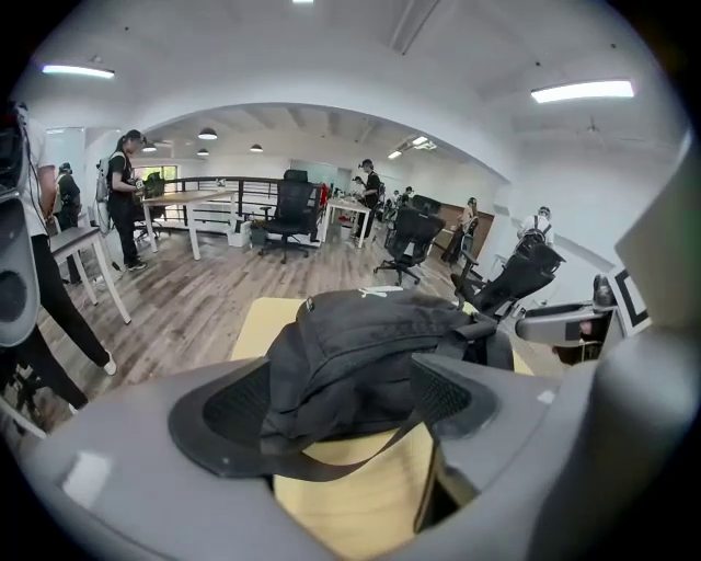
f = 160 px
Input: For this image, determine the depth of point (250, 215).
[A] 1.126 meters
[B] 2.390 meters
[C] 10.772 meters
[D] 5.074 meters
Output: B
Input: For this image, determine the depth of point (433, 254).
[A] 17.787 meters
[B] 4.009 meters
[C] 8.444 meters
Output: B
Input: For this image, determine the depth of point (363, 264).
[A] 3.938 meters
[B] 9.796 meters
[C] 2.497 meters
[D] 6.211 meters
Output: C
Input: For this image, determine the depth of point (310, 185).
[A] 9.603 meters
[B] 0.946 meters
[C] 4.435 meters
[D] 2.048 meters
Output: D
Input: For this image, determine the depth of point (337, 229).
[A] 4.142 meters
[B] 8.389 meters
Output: A
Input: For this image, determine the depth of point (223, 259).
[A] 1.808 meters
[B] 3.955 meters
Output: A
